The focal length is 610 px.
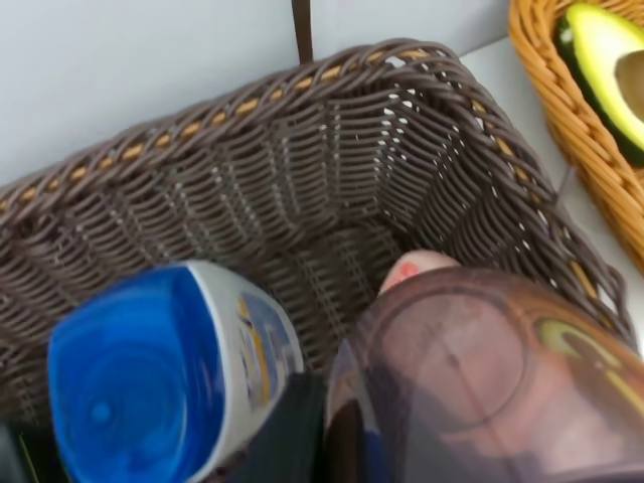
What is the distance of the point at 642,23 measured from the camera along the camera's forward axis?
320mm

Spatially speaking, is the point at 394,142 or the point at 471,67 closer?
the point at 394,142

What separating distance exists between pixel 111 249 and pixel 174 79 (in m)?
0.09

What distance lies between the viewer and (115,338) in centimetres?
12.9

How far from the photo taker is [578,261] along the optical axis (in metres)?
0.22

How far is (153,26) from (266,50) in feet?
0.18

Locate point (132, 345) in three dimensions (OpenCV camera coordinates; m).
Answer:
(-0.039, 0.022, 0.129)

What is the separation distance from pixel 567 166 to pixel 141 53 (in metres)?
0.21

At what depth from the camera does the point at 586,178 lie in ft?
0.95

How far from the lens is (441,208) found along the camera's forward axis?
273 millimetres

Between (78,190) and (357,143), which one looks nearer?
(78,190)

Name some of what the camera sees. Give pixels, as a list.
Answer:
- white blue-capped plastic bottle (247,332)
- translucent mauve cup (483,376)

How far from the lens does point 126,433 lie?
0.407ft

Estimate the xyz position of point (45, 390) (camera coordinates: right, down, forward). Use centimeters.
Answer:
(-13.0, 7.2, 29.2)

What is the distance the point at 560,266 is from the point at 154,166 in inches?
6.02

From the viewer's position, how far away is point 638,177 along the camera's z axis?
0.26m

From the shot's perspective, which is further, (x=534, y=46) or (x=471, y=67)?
(x=471, y=67)

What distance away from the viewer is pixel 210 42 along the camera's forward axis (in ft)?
0.92
